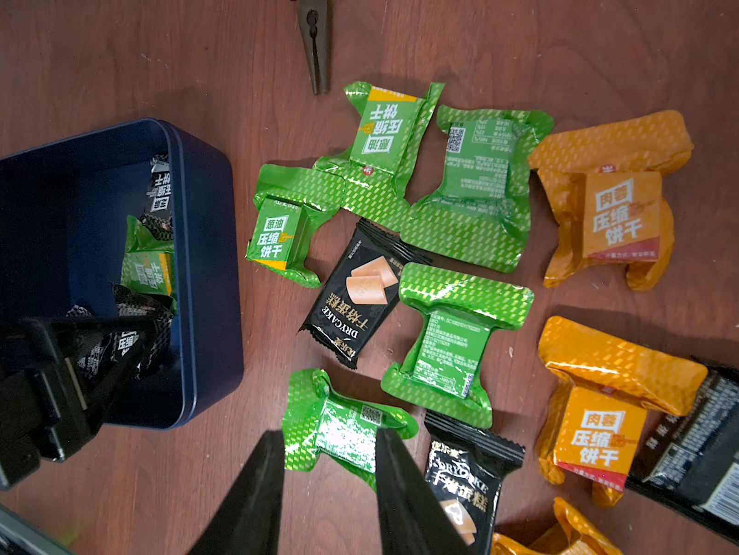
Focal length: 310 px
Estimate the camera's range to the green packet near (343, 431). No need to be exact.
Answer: 20 centimetres.
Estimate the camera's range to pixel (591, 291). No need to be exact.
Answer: 19 centimetres.
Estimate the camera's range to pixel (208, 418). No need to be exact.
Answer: 24 centimetres.
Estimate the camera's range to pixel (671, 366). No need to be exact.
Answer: 17 centimetres.
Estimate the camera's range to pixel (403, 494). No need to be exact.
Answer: 8 centimetres.
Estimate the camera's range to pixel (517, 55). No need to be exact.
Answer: 19 centimetres.
